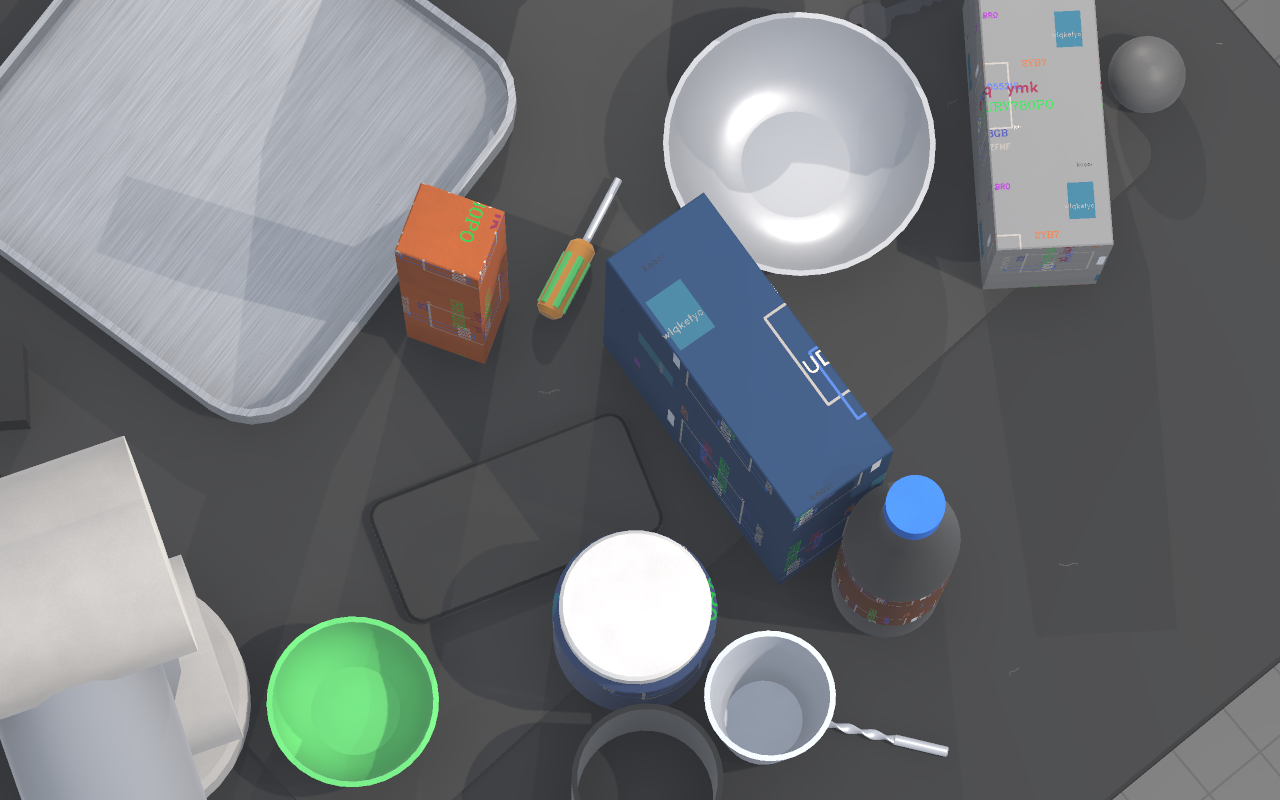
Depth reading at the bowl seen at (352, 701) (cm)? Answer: 262
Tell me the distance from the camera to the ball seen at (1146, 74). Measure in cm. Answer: 266
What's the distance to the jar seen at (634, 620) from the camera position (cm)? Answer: 254
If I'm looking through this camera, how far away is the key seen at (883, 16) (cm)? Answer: 270
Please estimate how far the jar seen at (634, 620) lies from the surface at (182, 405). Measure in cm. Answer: 30
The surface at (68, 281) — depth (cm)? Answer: 267
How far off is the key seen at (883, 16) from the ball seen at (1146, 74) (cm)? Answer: 15
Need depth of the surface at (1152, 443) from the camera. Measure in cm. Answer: 266
